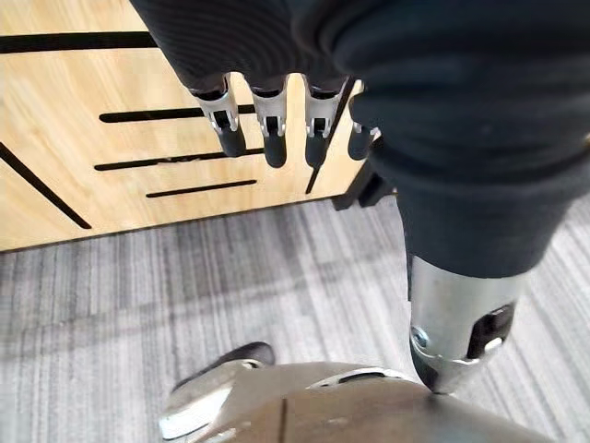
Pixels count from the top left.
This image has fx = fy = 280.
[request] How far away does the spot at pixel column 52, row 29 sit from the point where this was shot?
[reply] 19.2 centimetres
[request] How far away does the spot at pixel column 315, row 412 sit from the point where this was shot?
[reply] 7.4 centimetres
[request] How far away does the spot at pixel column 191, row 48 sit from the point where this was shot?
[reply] 7.8 centimetres
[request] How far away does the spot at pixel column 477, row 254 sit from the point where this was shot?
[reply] 6.1 centimetres
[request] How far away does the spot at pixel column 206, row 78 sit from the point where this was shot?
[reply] 9.7 centimetres
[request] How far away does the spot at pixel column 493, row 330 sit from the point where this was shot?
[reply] 7.2 centimetres
